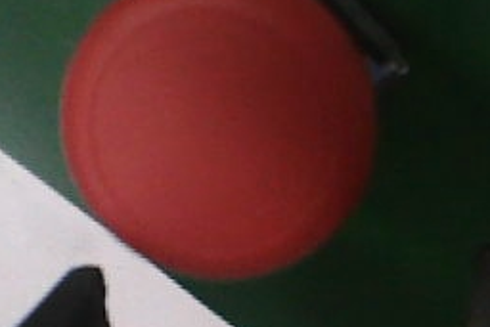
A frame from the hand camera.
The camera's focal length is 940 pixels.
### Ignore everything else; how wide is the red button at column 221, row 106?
I'd estimate 3.8 cm.

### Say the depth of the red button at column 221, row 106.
Maybe 10.9 cm.

